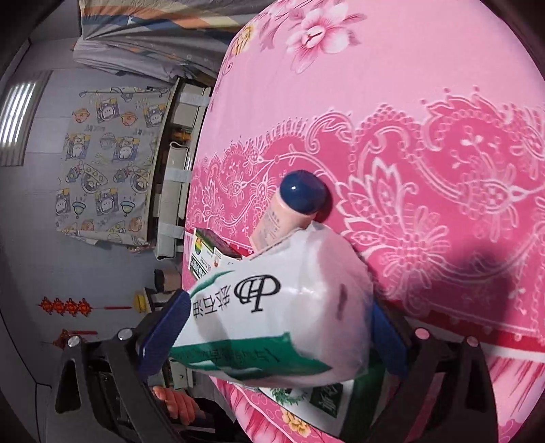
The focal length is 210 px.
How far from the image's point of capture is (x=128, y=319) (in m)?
1.96

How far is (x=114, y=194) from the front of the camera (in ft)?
5.53

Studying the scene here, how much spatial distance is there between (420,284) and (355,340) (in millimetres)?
57

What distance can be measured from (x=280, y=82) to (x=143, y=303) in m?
2.47

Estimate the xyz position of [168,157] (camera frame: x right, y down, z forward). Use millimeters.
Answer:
(-1056, -752, 1842)

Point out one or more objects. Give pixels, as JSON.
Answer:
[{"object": "white-green plastic bag", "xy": [283, 314]}]

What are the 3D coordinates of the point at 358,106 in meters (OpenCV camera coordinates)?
(0.069, -0.099, 0.134)

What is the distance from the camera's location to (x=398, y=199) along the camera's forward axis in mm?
118

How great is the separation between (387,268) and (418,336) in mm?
64

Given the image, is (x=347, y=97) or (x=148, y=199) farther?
(x=148, y=199)

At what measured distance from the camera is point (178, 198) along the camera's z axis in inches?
78.49

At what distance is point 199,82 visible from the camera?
177.3 centimetres

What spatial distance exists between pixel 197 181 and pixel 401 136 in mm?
363

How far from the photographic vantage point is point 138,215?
6.227 ft

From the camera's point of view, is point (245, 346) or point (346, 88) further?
point (346, 88)

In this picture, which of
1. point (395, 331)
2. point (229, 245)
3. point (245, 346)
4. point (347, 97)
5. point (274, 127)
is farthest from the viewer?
point (229, 245)

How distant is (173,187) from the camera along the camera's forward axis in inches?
76.21

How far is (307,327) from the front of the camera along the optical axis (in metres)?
0.08
